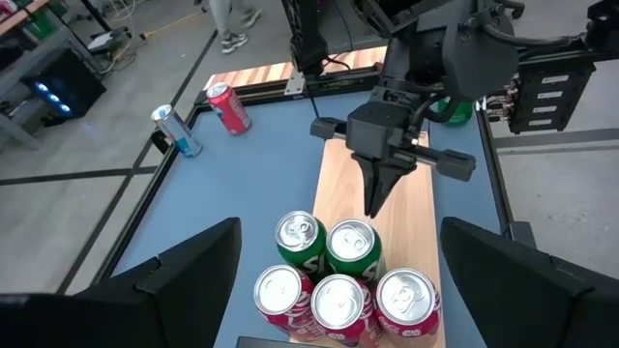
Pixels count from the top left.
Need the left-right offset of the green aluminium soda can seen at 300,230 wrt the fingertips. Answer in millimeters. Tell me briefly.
Probably 25 millimeters left.
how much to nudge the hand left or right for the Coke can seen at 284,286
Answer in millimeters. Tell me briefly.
40 millimeters left, more or less.
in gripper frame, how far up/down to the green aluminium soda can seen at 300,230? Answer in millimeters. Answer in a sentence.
The gripper should go 129 millimeters down.
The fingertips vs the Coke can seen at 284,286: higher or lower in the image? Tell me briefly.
In the image, the fingertips appear higher than the Coke can seen at 284,286.
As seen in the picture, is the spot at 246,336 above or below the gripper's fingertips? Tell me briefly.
In the picture, the spot at 246,336 is below the gripper's fingertips.
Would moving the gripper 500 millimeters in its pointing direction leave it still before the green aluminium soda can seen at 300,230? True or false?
false
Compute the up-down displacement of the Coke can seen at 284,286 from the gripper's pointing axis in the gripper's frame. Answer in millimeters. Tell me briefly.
Looks like 169 millimeters down.
